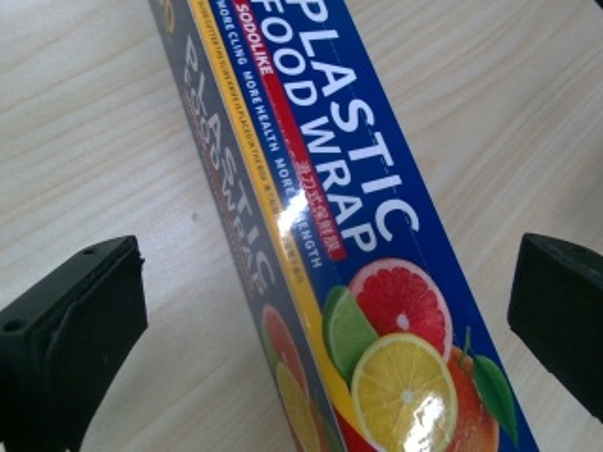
1. Check whether the distance from the camera to the point at (x=428, y=42) is below 0.3 m.
Yes
2. how far is it the point at (x=409, y=32) to the point at (x=455, y=260)
Answer in m.
0.147 m
3. Can you see whether the point at (x=112, y=119) or the point at (x=560, y=413) is farther from the camera?
The point at (x=560, y=413)
4. How far is the point at (x=281, y=324) away from the point at (x=276, y=257) (m)?
0.023 m
5. Is the point at (x=276, y=257) less than 0.3 m out from the lens?
Yes
6. please estimate depth for the point at (x=409, y=32)
Answer in m.
0.215 m
7. What's the distance from my viewpoint to the point at (x=281, y=324) (m)?
0.119 m
